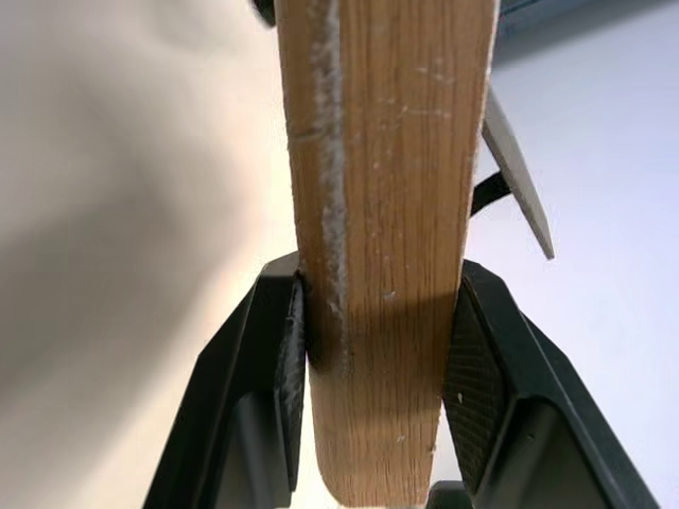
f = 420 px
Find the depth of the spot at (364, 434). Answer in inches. Roughly 4 in
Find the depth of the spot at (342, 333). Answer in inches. Roughly 3 in
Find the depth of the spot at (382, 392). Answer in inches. Roughly 3 in
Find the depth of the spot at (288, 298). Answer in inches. Roughly 3 in
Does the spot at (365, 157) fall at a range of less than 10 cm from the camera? Yes
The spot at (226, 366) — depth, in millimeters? Roughly 60 mm
